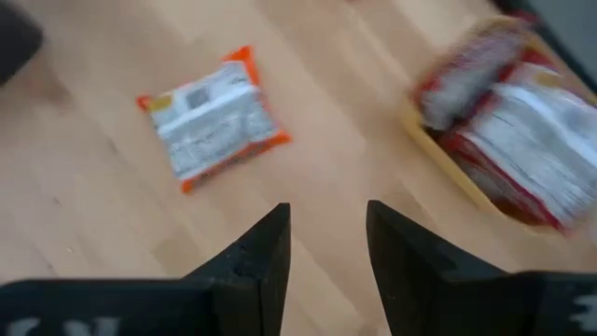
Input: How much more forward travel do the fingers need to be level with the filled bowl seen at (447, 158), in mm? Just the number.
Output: 222
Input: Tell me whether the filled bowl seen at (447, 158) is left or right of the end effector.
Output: right
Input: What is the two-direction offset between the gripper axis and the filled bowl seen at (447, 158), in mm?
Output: right 155, down 50
